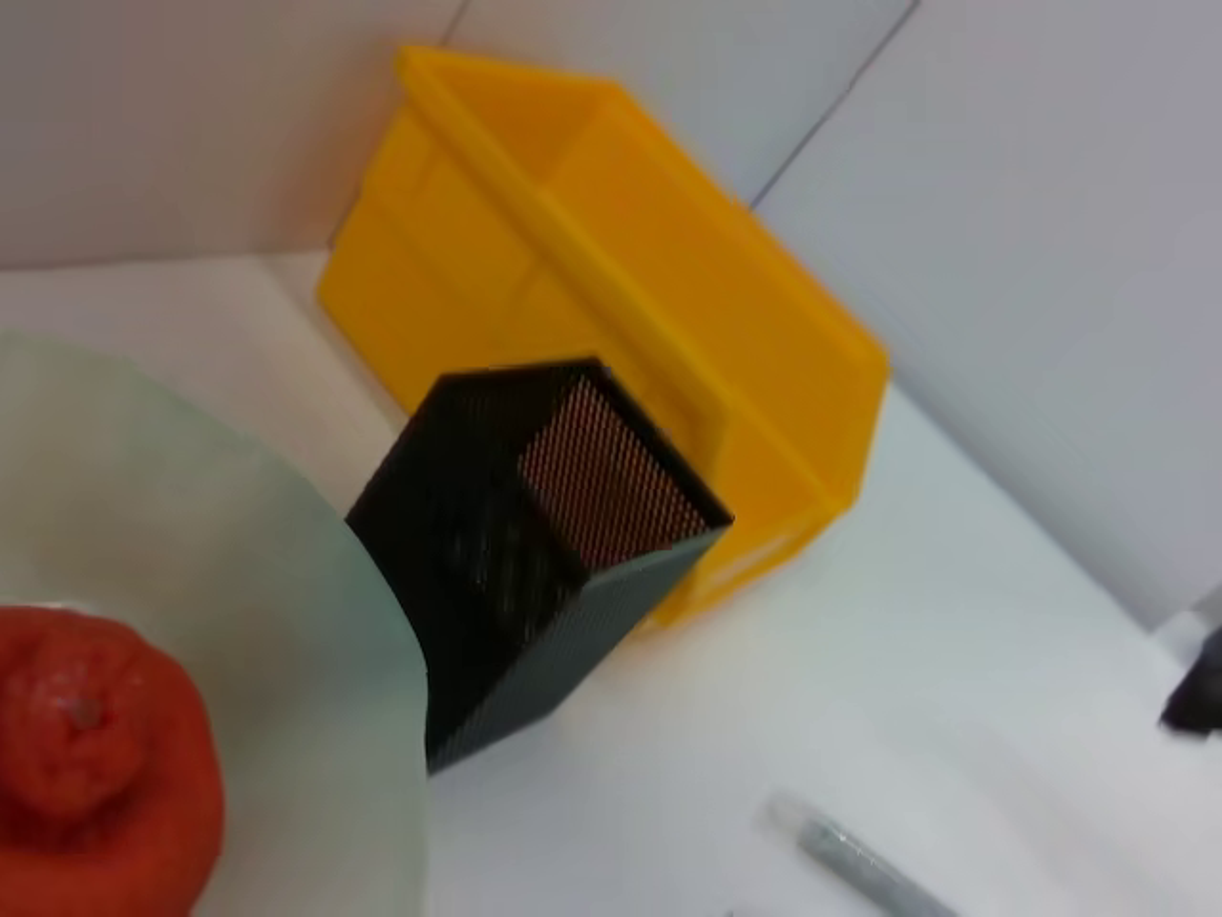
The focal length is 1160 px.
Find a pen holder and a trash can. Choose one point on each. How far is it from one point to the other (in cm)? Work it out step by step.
Pen holder: at (535, 543), depth ≈ 30.3 cm
Trash can: at (631, 230), depth ≈ 52.8 cm
Offset across the image ≈ 13.1 cm
Depth offset = 52.8 − 30.3 = 22.5 cm
Total distance = √(offset across the image² + depth offset²) = √(13.1² + 22.5²) = 26.0 cm
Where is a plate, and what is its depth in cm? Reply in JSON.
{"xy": [325, 631], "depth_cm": 32.0}
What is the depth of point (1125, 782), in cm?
59.3
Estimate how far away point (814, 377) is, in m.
0.492
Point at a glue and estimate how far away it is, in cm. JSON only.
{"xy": [860, 872], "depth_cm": 43.1}
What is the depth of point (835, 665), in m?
0.522
